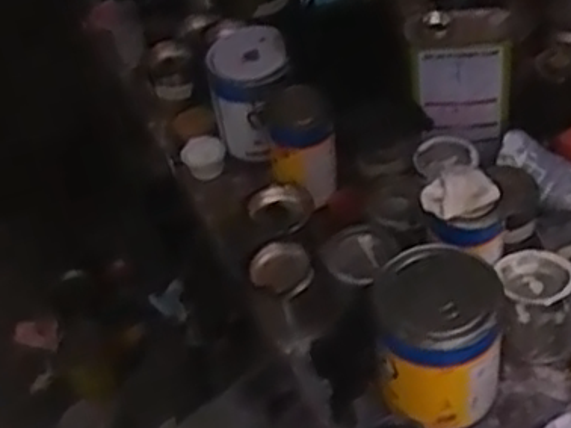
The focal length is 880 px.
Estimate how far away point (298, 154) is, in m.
0.901
